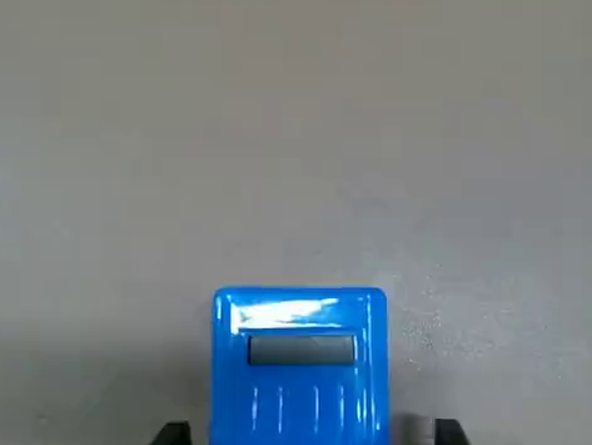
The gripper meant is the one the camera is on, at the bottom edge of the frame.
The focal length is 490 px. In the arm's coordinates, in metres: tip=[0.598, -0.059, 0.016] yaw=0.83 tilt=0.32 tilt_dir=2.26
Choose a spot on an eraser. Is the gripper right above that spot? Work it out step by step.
Eraser: pixel (299, 372)
Where the gripper would land: (316, 430)
Offset right in the picture ≈ -0.005 m
Offset up in the picture ≈ 0.019 m
Picture right, in the arm's axes = (cos(yaw), sin(yaw)) = (cos(0.83), sin(0.83)) = (0.675, 0.738)
Picture up, in the arm's axes = (-sin(yaw), cos(yaw)) = (-0.738, 0.675)
Move = offset right × picture right + offset up × picture up = -0.005 × (0.675, 0.738) + 0.019 × (-0.738, 0.675) = (-0.017, 0.009) m
Goal = tip + move = (0.598, -0.059) + (-0.017, 0.009) = (0.581, -0.050) m
Length of the move = √((-0.017)² + 0.009²) = 0.019 m
Lined up (within 0.02 m)? 0.019 < 0.02, so yes
